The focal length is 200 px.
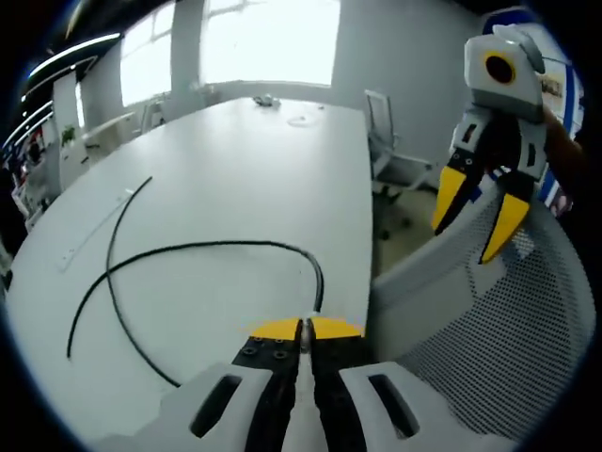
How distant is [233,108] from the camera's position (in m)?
1.111

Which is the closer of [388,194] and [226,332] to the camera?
[226,332]

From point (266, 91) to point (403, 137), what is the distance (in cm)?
161.0

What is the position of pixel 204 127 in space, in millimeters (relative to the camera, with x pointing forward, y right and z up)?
(760, -470, 474)

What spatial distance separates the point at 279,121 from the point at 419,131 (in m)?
1.700

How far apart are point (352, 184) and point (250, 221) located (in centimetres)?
26.7

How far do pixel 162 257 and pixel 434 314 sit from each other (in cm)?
37.5

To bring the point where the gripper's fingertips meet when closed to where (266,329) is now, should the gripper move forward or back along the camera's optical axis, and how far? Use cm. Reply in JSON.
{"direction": "back", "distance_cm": 2.2}

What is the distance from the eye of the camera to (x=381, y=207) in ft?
5.288

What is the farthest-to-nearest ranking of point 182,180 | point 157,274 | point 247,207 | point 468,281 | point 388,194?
point 388,194
point 182,180
point 247,207
point 157,274
point 468,281

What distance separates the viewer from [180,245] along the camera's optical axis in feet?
0.889

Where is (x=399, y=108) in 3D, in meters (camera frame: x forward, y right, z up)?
(1.626, 0.986, 1.249)

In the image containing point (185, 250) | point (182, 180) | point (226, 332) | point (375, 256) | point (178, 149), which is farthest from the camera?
point (375, 256)

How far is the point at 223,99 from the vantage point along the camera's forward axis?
1914 millimetres

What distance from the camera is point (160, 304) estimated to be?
19.8 centimetres

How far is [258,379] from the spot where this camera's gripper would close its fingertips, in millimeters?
67

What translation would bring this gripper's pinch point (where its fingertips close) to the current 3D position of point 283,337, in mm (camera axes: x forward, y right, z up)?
(-29, -14, 5)

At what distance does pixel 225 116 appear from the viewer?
3.059 ft

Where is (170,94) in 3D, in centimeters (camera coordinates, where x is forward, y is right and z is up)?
(179.0, -184.6, 184.4)

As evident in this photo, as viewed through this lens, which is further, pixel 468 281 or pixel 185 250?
pixel 185 250

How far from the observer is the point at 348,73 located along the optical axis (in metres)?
1.524

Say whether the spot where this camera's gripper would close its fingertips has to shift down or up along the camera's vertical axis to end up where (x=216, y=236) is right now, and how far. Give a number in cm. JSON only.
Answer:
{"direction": "up", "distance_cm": 4.5}

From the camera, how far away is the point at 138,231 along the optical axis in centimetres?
27.9

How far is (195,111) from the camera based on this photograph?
1098 millimetres

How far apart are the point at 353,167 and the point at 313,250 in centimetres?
34.5

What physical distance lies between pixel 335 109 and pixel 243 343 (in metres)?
1.609

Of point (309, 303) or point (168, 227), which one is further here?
point (168, 227)
